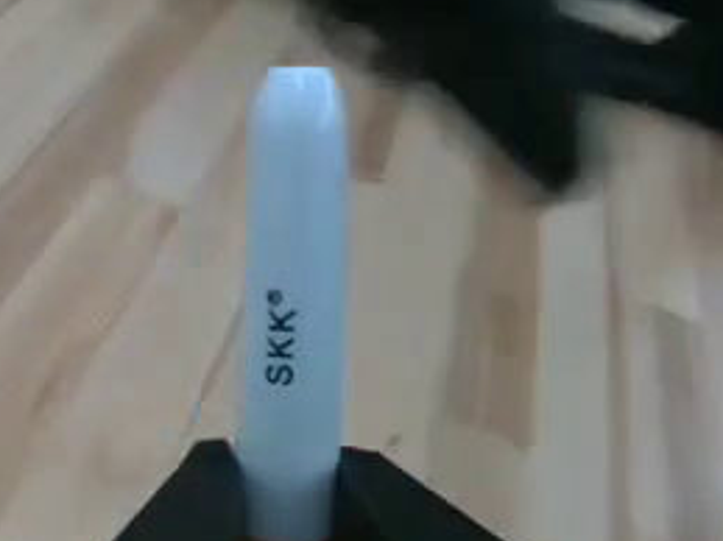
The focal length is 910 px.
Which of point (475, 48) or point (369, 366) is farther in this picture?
point (369, 366)

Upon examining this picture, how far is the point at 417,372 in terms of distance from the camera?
399 millimetres

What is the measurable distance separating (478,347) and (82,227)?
189 mm

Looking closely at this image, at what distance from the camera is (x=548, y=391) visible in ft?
1.372

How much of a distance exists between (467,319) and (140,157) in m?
0.180

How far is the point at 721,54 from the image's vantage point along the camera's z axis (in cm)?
17.7

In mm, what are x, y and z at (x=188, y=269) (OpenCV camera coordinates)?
(-78, -1, 401)

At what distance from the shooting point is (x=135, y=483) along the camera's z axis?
30.6 centimetres

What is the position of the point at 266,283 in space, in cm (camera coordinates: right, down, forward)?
(-1.0, 0.1, 9.5)

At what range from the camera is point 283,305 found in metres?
0.095

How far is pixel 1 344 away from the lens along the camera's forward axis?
1.088 ft

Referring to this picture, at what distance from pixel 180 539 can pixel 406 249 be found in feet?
1.291

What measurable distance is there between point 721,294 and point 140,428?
343mm

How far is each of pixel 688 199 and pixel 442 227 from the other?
0.638 feet

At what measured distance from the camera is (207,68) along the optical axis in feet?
1.775

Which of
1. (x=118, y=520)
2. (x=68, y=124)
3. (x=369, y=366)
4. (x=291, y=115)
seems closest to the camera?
(x=291, y=115)

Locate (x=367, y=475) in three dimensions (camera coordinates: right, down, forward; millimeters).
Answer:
(0, 22, 96)

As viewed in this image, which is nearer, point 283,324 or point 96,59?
point 283,324

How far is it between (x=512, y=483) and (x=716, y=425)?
12.3 cm

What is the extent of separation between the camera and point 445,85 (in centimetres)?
13.9

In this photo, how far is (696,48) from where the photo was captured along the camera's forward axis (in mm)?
183

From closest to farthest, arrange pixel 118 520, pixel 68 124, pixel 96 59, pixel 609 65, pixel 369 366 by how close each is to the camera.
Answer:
pixel 118 520 < pixel 369 366 < pixel 68 124 < pixel 96 59 < pixel 609 65

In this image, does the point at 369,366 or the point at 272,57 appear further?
the point at 272,57
